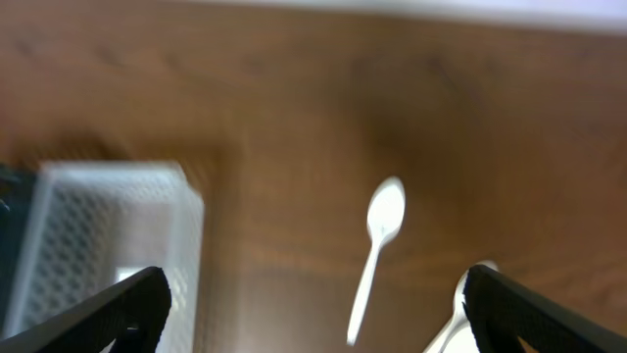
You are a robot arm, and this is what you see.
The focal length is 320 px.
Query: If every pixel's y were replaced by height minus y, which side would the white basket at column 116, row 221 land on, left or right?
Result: Left.
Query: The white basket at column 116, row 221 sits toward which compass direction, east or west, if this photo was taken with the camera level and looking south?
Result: East.
